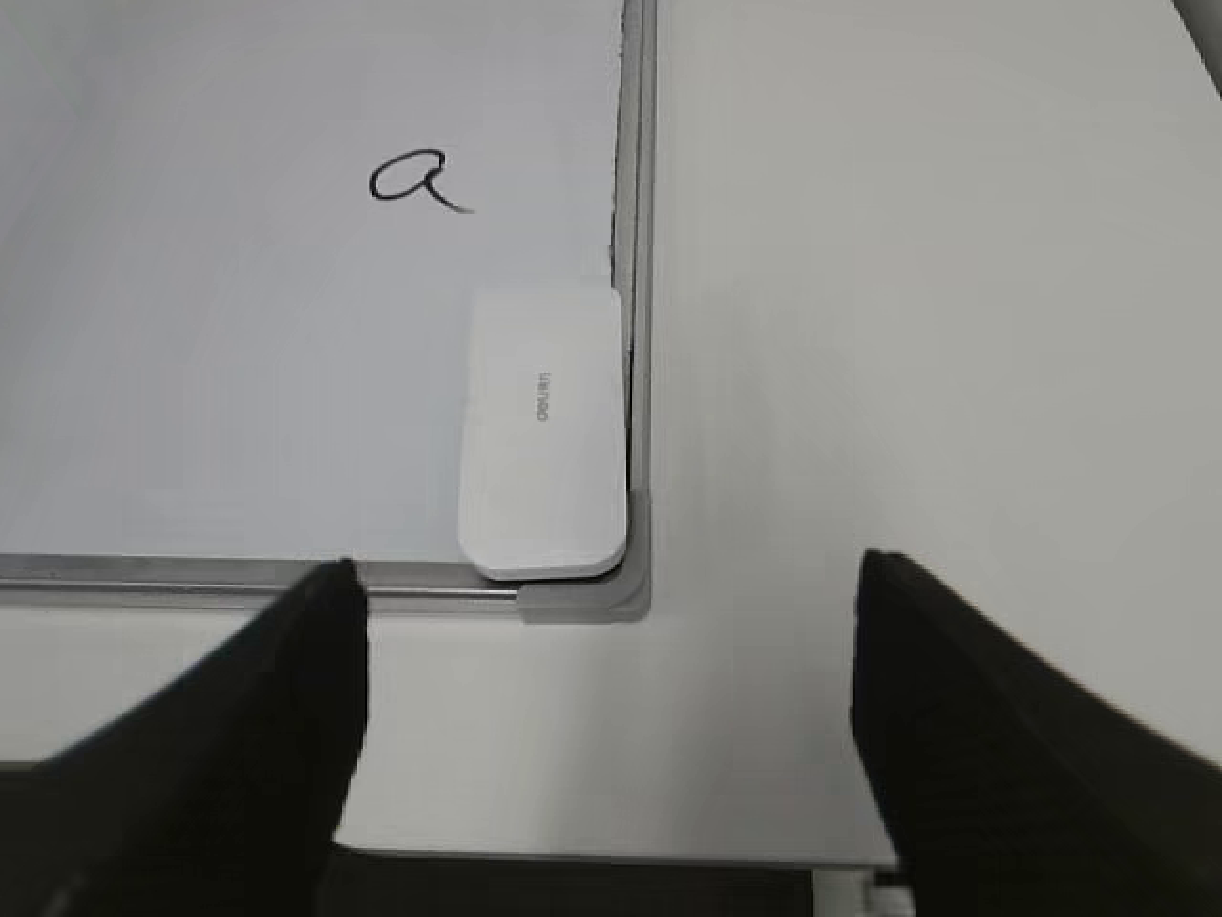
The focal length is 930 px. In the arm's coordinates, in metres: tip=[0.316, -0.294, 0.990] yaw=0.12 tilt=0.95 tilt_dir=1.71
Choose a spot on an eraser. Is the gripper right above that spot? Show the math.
Eraser: pixel (547, 440)
Going straight down, the gripper lands at: (613, 831)
Offset right in the picture ≈ -0.023 m
Offset up in the picture ≈ 0.130 m
Picture right, in the arm's axes = (cos(yaw), sin(yaw)) = (cos(0.12), sin(0.12)) = (0.993, 0.120)
Picture up, in the arm's axes = (-sin(yaw), cos(yaw)) = (-0.120, 0.993)
Move = offset right · picture right + offset up · picture up = -0.023 · (0.993, 0.120) + 0.130 · (-0.120, 0.993) = (-0.038, 0.126) m
Target = tip + move = (0.316, -0.294) + (-0.038, 0.126) = (0.278, -0.168) m
Length of the move = √((-0.038)² + 0.126²) = 0.132 m
Lined up (within 0.02 m)? 0.132 ≥ 0.02, so no
